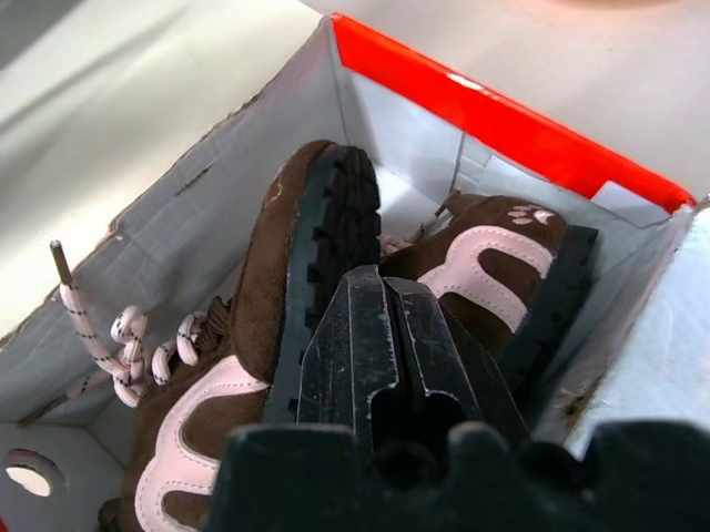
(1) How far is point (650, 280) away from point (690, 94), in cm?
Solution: 17.5 cm
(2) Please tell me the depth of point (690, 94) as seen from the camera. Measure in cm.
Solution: 22.4 cm
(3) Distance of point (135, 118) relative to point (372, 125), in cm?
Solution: 15.6 cm
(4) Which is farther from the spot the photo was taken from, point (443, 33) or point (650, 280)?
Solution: point (443, 33)
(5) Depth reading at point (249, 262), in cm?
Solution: 13.8 cm
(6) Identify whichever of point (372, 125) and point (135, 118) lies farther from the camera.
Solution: point (135, 118)
